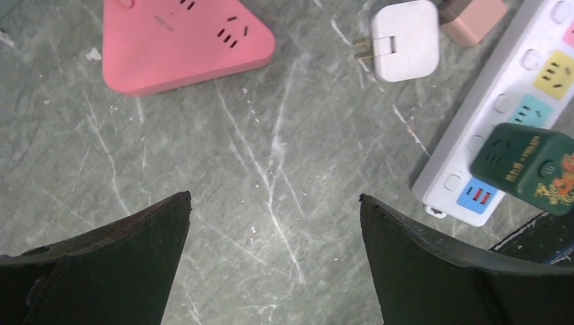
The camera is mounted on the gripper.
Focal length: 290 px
Q: Along the approach direction, how far is the dark green cube-shaped plug at pixel (522, 162) past the fingertips?
A: Approximately 6.3 centimeters.
Q: how far is the white adapter at pixel (405, 22) away from the gripper tips
A: Approximately 20.7 centimeters.
Q: Which side of the fingers is the pink adapter at pixel (180, 43) on, and how far over?
A: Left by 7.7 centimeters.
